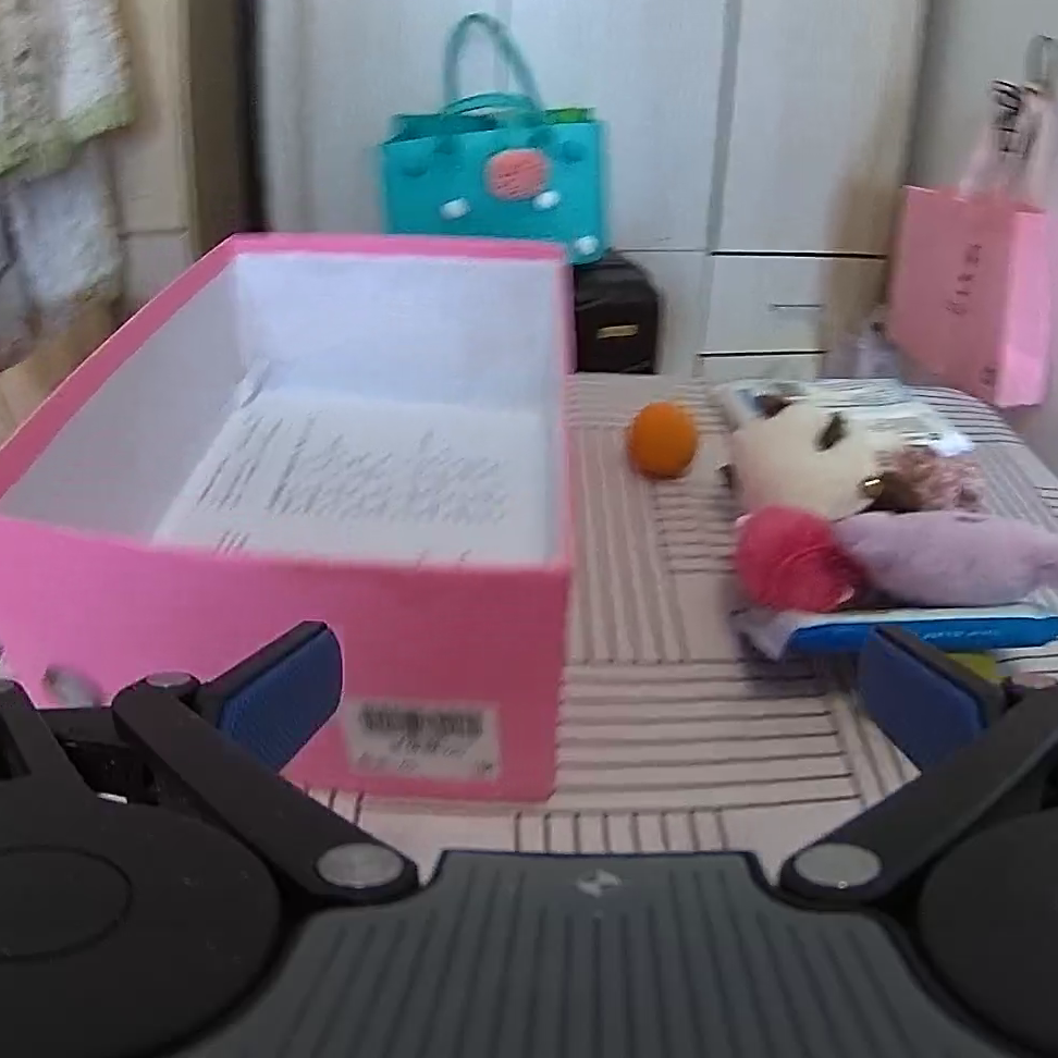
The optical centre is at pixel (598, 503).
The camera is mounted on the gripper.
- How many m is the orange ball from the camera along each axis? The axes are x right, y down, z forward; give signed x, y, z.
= (0.036, 0.001, 0.442)
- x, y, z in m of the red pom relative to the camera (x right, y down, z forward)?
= (0.076, 0.045, 0.309)
